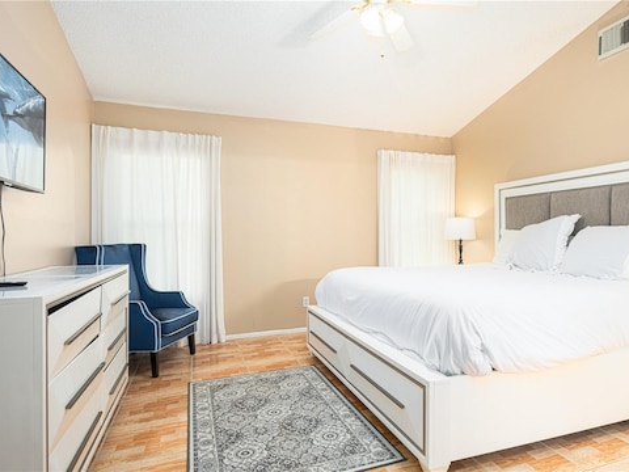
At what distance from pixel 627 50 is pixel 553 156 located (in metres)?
0.97

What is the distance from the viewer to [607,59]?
299 centimetres

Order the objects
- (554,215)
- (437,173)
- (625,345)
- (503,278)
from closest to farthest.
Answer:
(625,345), (503,278), (554,215), (437,173)

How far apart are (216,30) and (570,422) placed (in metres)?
3.37

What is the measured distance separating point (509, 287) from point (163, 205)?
10.5ft

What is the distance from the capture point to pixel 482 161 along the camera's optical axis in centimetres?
441

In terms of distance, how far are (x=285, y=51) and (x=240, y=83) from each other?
1.98 ft

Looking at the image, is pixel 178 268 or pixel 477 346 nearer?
pixel 477 346

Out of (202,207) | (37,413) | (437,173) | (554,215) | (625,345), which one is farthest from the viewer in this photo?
(437,173)

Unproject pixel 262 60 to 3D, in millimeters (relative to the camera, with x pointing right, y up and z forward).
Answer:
(-427, 1481, 3351)

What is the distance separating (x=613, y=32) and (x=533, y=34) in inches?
23.1

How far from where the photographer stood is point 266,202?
4.27 metres

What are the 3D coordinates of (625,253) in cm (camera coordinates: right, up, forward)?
(207, -12, 242)

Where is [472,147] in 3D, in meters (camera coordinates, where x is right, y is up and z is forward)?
(1.92, 1.07, 4.56)

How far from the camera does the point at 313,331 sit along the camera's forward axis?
10.8 feet

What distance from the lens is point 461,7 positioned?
88.7 inches

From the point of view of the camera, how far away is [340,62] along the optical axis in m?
3.42

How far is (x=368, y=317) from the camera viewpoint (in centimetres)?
240

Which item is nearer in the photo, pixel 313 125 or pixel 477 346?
pixel 477 346

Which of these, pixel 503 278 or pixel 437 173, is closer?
pixel 503 278

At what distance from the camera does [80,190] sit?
342 cm

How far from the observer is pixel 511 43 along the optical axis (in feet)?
10.8

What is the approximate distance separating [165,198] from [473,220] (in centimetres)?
340
